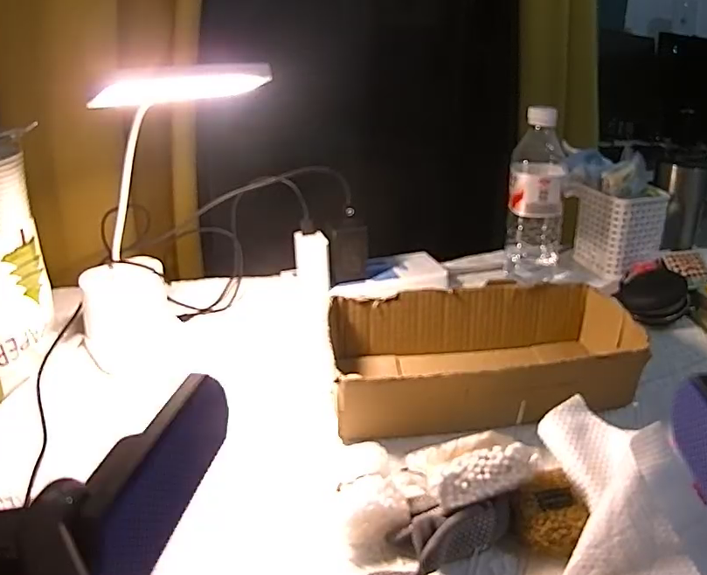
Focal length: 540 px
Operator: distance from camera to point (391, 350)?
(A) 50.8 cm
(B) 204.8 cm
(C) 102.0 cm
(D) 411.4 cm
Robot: (A)
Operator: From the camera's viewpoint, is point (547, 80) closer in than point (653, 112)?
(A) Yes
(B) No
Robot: (A)
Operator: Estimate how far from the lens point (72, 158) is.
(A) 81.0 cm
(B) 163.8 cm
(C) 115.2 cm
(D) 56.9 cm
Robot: (D)
